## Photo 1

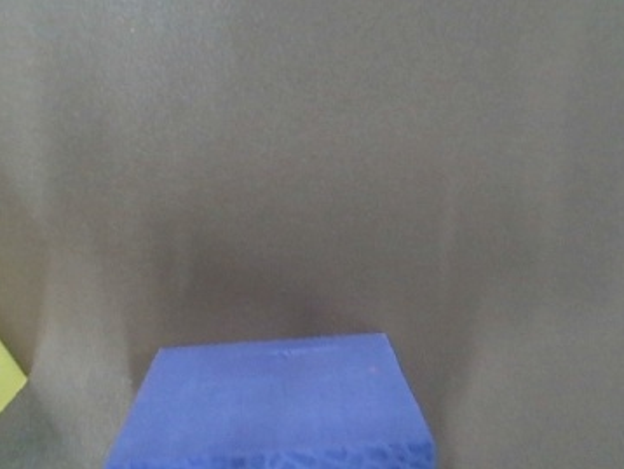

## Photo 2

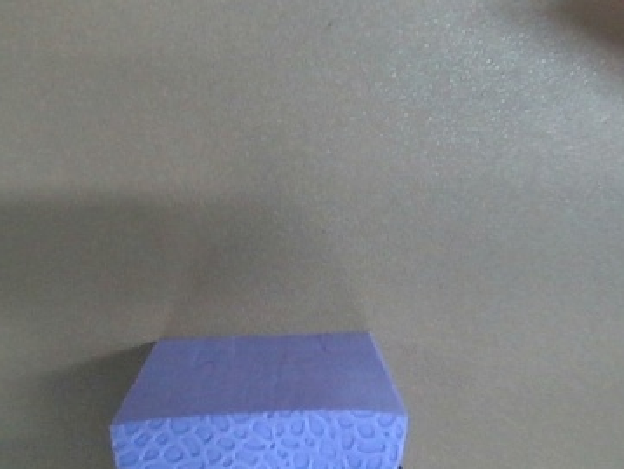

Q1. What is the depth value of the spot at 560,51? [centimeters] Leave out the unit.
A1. 18.3

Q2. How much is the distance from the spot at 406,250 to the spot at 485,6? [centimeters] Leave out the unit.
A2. 6.8

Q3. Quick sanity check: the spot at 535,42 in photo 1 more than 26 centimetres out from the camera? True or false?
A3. false

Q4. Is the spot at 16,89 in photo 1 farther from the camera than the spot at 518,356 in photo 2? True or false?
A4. false

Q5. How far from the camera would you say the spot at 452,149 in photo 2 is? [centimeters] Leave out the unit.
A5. 18.5

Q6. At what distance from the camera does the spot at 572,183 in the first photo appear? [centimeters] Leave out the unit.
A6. 17.1

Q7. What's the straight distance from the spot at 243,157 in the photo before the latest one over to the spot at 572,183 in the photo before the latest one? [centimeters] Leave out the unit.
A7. 8.3

